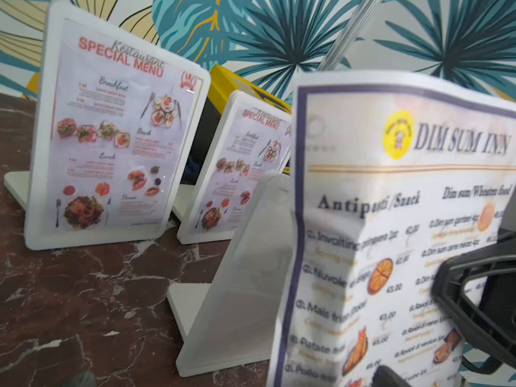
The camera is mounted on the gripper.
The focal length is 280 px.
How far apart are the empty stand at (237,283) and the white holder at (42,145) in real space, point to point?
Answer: About 214 mm
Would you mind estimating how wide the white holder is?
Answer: About 164 mm
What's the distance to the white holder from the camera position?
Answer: About 252 mm
